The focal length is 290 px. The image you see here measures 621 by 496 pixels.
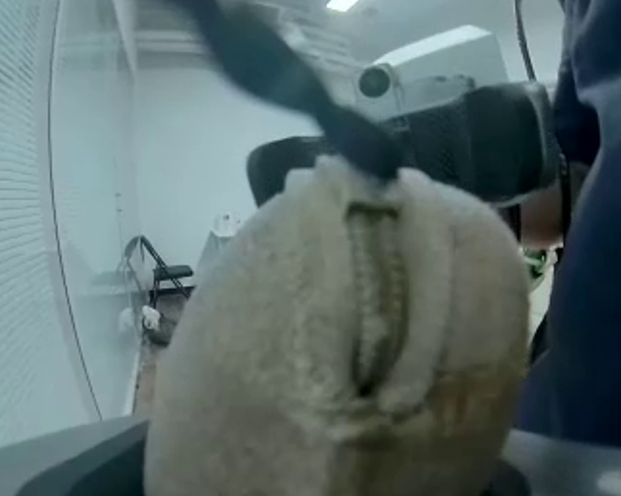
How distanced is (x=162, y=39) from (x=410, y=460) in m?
3.292

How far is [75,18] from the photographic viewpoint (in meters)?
0.750

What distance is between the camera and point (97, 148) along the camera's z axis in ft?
3.928

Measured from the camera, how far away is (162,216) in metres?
2.895

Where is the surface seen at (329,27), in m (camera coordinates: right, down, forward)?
(0.285, -2.466, 2.870)

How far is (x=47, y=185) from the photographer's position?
2.119 feet

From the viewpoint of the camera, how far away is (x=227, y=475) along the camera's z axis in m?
0.058

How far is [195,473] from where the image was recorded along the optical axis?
0.058 meters

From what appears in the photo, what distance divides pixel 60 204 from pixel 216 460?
106.3cm

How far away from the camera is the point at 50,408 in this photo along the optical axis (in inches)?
19.64

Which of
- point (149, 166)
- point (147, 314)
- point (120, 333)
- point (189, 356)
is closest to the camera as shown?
point (189, 356)

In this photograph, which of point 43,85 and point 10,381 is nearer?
point 10,381

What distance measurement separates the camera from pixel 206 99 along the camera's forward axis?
9.546 feet

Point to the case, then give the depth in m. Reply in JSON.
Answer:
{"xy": [333, 420], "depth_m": 0.058}

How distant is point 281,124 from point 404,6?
192.6 cm

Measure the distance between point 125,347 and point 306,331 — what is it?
6.155ft

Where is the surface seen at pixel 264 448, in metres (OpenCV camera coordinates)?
(-0.010, 0.047, 0.059)

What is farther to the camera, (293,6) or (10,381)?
(293,6)
